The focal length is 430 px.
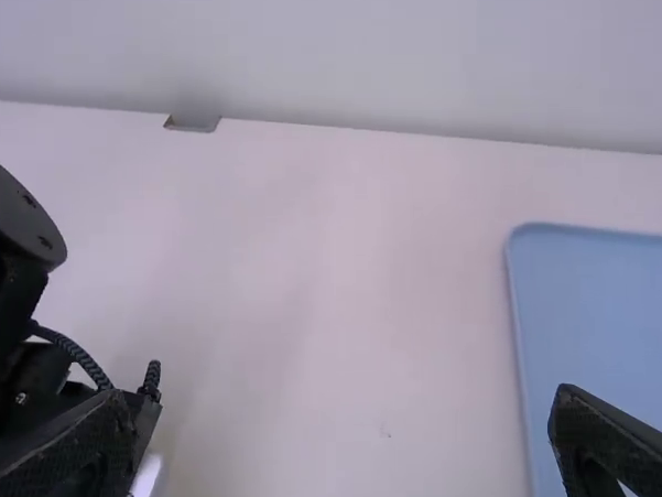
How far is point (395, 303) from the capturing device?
36.1 cm

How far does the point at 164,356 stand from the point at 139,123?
12.58 inches

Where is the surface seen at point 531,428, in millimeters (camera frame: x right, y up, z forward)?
(138, -124, 293)

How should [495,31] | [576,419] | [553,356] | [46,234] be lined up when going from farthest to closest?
[495,31]
[553,356]
[46,234]
[576,419]

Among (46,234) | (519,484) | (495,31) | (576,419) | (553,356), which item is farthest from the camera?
(495,31)

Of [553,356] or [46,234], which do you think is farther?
[553,356]

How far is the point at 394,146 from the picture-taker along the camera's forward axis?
1.618 feet

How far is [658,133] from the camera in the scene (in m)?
0.481

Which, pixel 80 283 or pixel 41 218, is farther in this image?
pixel 80 283

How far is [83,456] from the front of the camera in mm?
79

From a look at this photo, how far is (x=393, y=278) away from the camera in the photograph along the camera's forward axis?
1.239 ft

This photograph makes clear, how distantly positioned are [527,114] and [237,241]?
35.4 cm

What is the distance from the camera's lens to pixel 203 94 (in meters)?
0.536

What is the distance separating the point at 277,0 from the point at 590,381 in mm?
449

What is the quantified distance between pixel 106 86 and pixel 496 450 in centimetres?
58.6

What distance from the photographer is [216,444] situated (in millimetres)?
293

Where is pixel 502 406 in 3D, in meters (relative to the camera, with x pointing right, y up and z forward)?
(0.123, -0.113, 0.306)

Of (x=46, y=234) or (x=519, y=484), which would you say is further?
(x=519, y=484)

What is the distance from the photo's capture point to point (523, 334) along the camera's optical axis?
13.33 inches

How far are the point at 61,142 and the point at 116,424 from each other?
51.9 centimetres

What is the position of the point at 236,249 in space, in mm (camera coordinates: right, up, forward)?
(-87, -1, 400)

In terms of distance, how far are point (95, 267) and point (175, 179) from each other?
0.126 meters

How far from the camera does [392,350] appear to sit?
1.097 ft
